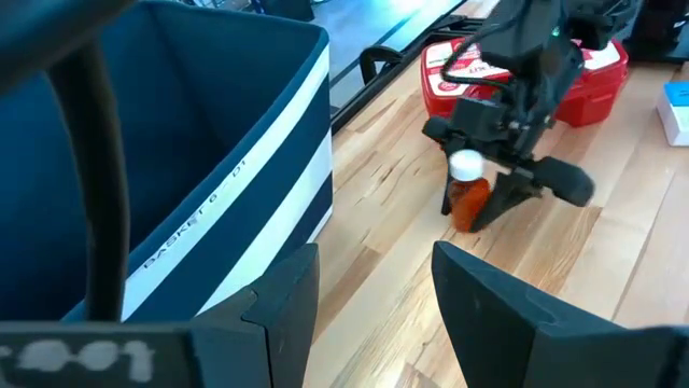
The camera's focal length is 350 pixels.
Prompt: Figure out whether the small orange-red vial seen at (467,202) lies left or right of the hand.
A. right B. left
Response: A

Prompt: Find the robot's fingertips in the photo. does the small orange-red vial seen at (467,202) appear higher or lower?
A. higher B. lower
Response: A

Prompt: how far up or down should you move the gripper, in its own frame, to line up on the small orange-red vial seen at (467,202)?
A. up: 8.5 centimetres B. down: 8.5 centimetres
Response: B

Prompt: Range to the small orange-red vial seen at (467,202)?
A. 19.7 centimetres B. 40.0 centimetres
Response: B

